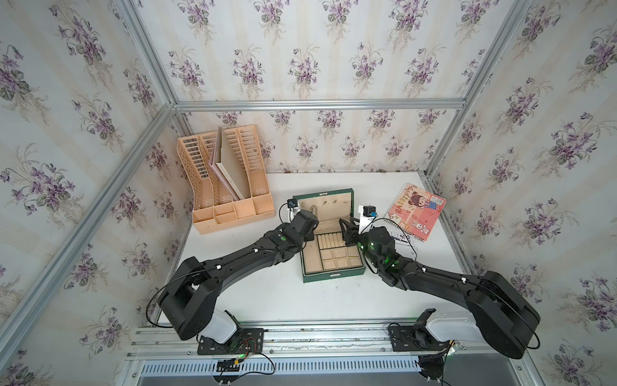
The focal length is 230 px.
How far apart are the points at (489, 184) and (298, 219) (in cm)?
76.3
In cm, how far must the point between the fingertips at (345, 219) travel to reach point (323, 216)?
11.2
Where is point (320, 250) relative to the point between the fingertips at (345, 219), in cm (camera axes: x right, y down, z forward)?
-8.4, 12.6, 5.6
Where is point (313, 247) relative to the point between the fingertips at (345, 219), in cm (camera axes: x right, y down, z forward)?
-11.3, 11.8, 8.0
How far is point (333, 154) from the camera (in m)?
1.193
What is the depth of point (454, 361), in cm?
72.1
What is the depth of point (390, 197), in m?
1.129
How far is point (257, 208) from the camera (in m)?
1.059
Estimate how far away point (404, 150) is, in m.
1.188
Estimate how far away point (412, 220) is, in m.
1.040
